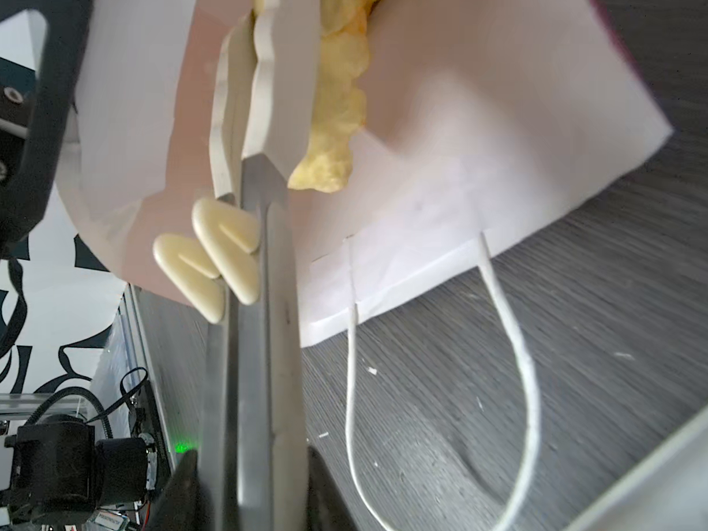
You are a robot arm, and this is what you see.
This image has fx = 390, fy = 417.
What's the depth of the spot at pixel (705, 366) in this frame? 15.9 centimeters
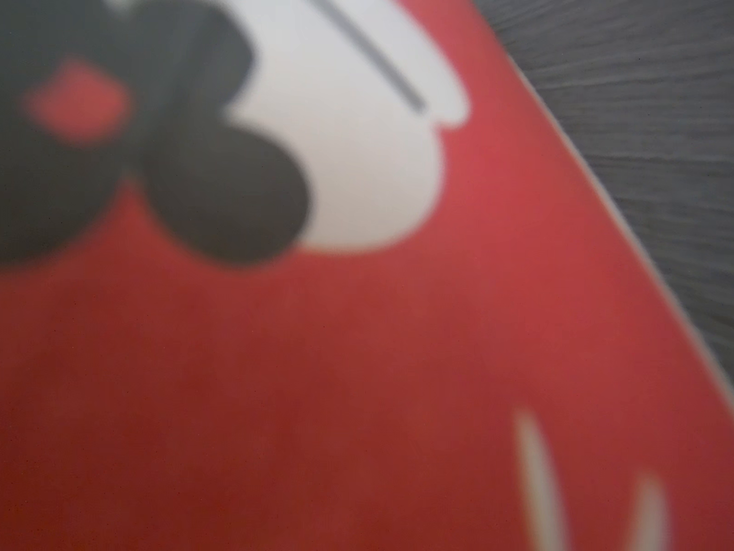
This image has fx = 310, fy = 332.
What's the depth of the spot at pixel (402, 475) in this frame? 3.2 centimeters
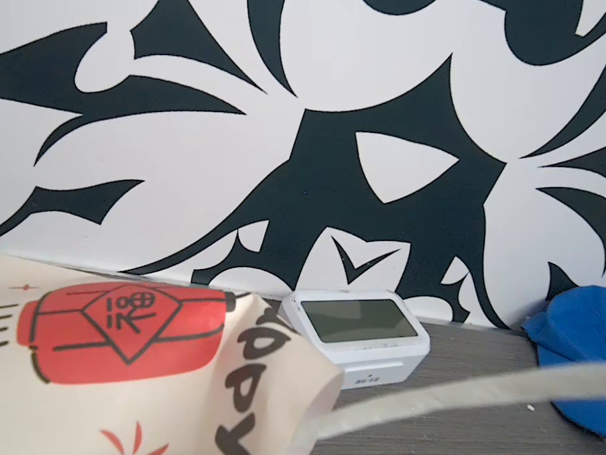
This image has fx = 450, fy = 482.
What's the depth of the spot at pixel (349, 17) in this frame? 40.1 centimeters
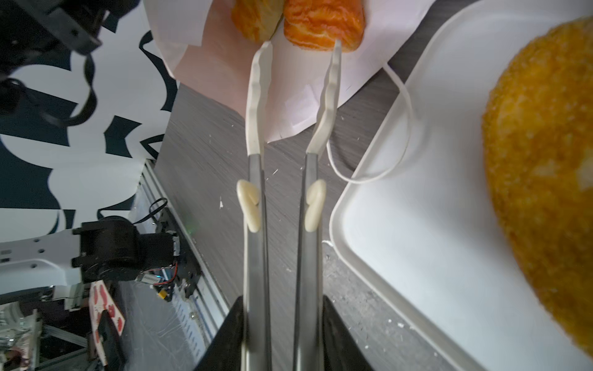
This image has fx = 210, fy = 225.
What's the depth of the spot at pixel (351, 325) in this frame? 19.9 centimeters
